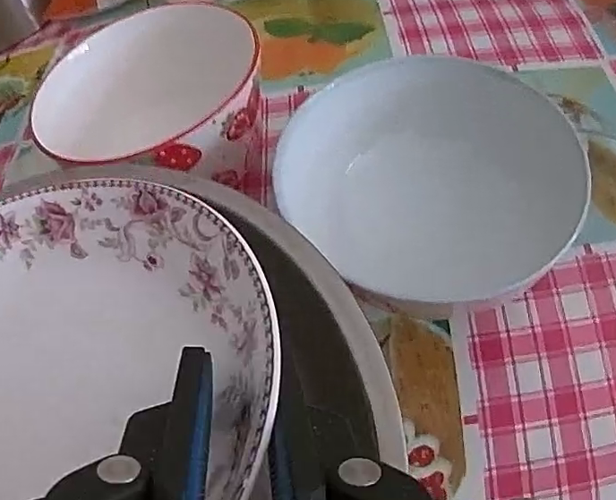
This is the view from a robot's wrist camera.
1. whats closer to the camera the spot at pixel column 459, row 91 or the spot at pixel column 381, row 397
the spot at pixel column 381, row 397
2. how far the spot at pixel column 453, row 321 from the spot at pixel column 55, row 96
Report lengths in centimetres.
21.1 cm
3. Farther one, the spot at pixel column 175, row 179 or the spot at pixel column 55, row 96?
the spot at pixel column 55, row 96
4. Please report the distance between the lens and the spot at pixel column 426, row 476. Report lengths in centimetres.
17.9 cm
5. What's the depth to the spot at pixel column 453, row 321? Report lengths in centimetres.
21.1 cm
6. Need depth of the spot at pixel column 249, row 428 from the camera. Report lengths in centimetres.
11.6 cm
